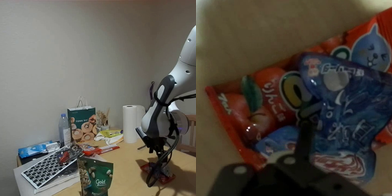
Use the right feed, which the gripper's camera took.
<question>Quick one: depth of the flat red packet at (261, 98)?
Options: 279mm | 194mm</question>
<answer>194mm</answer>
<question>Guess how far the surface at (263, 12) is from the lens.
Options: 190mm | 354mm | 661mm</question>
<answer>190mm</answer>
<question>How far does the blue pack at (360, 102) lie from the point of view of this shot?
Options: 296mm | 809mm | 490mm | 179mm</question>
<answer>179mm</answer>
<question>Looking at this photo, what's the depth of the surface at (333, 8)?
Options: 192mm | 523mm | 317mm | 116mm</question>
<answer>192mm</answer>
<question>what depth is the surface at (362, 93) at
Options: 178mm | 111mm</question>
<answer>178mm</answer>
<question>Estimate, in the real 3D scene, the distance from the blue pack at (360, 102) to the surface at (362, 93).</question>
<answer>6mm</answer>
